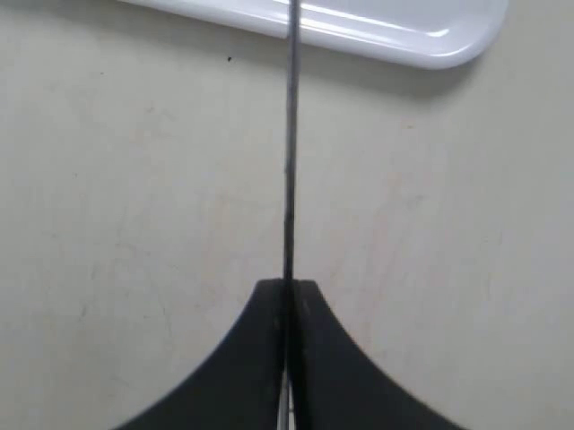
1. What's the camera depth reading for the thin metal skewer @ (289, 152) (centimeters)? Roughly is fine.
approximately 21 cm
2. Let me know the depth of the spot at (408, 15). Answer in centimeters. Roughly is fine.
approximately 20 cm
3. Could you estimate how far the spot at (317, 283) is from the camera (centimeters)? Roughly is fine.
approximately 22 cm
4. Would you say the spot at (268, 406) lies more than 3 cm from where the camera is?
yes
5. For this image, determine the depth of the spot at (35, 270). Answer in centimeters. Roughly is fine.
approximately 21 cm
